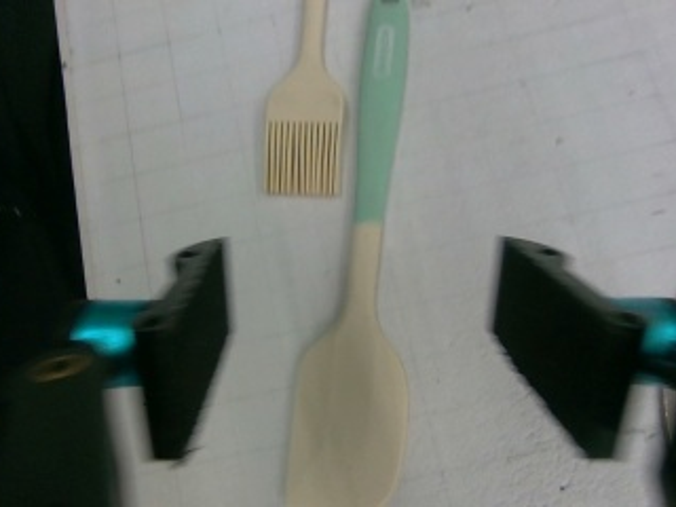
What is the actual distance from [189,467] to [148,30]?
187 millimetres

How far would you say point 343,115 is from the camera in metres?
0.186

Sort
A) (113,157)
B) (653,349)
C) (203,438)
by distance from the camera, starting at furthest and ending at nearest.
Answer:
(113,157) > (203,438) > (653,349)

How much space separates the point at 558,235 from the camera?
0.178 meters

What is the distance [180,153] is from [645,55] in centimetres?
19.4

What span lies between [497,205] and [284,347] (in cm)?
9.9

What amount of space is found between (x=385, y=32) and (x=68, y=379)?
185mm

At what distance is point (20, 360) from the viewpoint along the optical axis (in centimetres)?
29.2

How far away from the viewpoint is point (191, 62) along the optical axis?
0.653 ft

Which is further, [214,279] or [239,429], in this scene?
[239,429]

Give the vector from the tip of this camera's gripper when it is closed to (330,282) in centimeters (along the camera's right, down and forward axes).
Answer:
(-0.6, 0.5, 6.6)

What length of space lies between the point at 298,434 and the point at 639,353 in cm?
13.0

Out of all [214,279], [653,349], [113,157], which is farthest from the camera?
[113,157]

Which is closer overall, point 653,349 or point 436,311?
point 653,349

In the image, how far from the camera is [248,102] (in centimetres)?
19.4

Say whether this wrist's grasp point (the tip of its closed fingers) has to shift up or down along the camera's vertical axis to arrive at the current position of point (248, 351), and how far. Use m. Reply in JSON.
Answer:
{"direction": "down", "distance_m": 0.031}

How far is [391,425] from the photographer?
168 millimetres

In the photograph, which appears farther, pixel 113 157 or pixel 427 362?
pixel 113 157

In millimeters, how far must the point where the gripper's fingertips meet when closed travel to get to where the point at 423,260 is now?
72

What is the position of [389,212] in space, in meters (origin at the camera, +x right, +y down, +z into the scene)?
(0.020, -0.016, 0.182)

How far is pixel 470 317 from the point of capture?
6.84 inches

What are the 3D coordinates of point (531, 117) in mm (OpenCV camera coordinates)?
(77, -55, 187)

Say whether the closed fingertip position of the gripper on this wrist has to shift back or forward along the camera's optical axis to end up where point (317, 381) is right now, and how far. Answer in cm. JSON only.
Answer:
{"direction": "forward", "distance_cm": 5.9}

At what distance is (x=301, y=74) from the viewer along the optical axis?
18.9cm

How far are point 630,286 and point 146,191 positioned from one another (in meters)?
0.192

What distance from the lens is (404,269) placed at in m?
0.178

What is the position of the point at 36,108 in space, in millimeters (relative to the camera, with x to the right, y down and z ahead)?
(-236, -113, 345)
